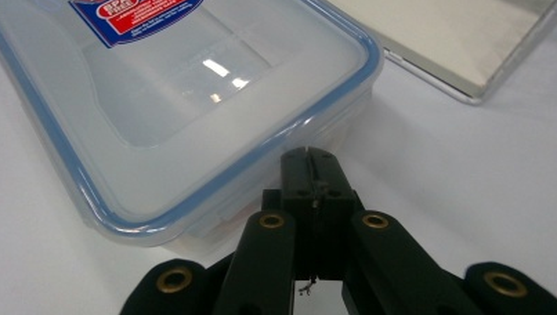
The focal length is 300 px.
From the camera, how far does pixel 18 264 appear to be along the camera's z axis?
0.149 meters

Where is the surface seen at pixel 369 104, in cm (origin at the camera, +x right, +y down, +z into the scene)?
(5.7, -3.3, 18.8)

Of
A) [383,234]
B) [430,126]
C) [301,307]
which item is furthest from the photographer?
[430,126]

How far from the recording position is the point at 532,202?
156mm

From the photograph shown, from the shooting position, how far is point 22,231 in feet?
0.516

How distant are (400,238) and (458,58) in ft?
0.541

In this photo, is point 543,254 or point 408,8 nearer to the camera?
point 543,254

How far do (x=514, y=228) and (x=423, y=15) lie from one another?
0.144 metres

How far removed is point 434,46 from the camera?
0.190 meters

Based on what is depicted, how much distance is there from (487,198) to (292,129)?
0.383 ft

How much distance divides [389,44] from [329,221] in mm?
161

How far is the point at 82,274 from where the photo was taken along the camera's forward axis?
146mm

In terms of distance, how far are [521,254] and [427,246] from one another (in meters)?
0.044

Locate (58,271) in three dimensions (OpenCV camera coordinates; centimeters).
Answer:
(-10.9, 5.7, 14.7)

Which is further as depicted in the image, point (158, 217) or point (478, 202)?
point (478, 202)

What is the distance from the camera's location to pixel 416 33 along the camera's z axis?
0.643ft

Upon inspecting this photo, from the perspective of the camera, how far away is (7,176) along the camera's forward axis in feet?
0.567

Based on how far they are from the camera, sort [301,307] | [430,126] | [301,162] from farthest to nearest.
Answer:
[430,126]
[301,307]
[301,162]

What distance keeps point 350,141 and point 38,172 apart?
0.184 metres

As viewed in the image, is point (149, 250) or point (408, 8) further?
point (408, 8)

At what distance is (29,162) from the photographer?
17.7 centimetres

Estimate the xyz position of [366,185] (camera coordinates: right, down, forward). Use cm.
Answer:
(4.8, 1.5, 16.3)

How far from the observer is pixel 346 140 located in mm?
177
